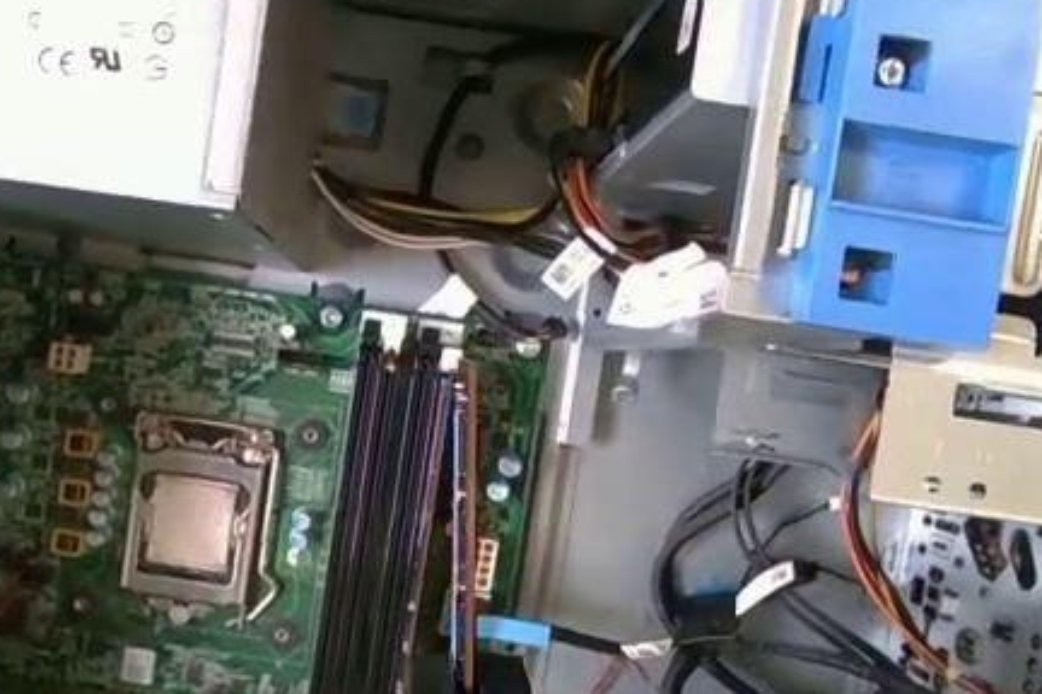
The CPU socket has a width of 50mm.
